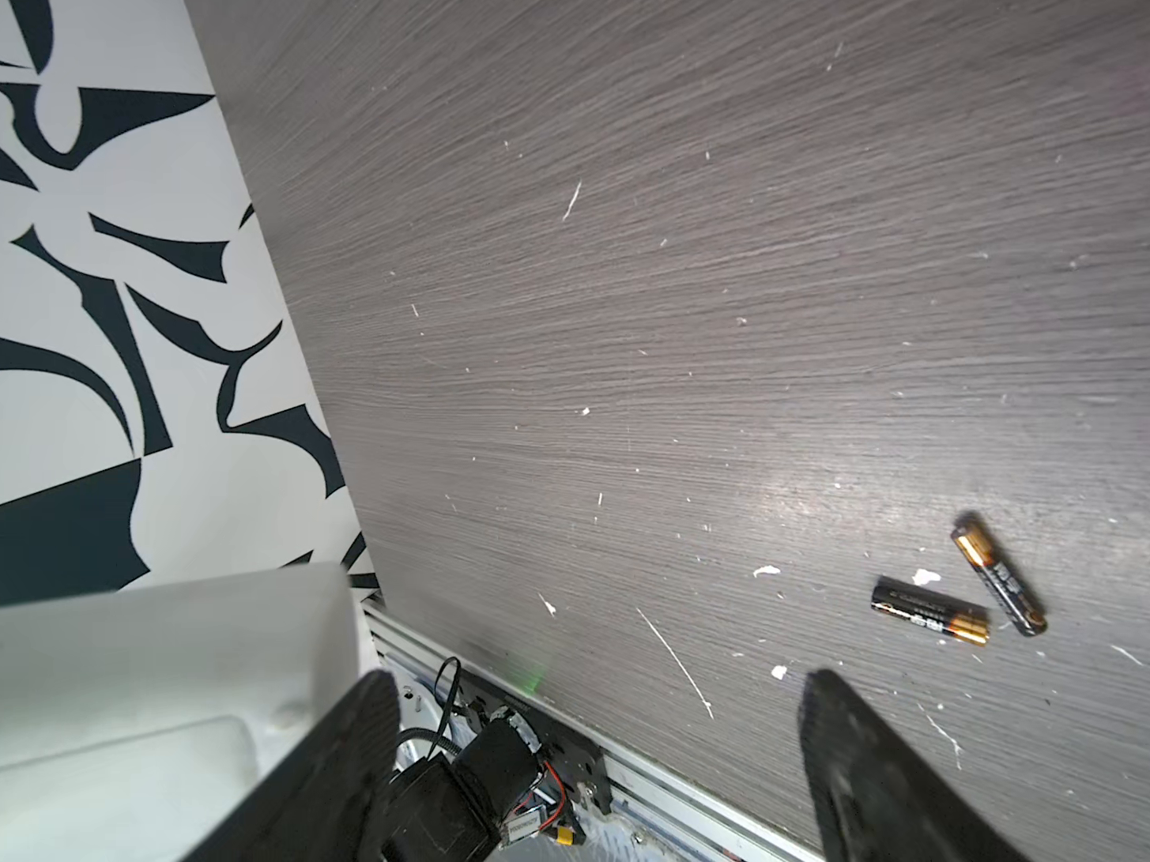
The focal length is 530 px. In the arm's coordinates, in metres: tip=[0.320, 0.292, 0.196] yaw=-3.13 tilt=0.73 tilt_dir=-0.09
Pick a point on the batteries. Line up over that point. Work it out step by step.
Batteries: at (933, 613)
Going straight down, the gripper lands at: (884, 388)
Gap right in the image ≈ 0.037 m
Gap up in the image ≈ -0.087 m
Image right, in the arm's axes = (cos(yaw), sin(yaw)) = (cos(-3.13), sin(-3.13)) = (-1.000, -0.012)
Image up, in the arm's axes = (-sin(yaw), cos(yaw)) = (0.012, -1.000)
Move = gap right * image right + gap up * image up = 0.037 * (-1.000, -0.012) + (-0.087) * (0.012, -1.000) = (-0.038, 0.087) m
Target = tip + move = (0.320, 0.292) + (-0.038, 0.087) = (0.282, 0.379) m
Length of the move = sqrt((-0.038)^2 + 0.087^2) = 0.095 m
Lined up before the move (within 0.02 m)? 0.095 >= 0.02, so no
